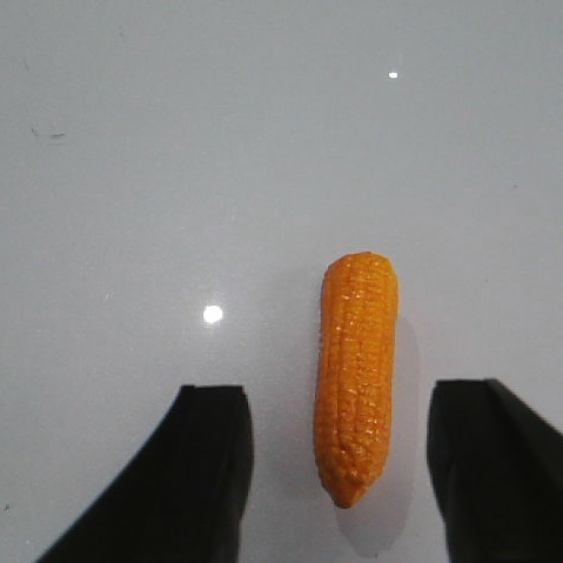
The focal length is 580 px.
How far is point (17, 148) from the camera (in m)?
0.452
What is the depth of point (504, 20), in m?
0.523
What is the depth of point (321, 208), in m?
0.404
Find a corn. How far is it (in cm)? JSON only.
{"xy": [359, 293], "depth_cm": 30.9}
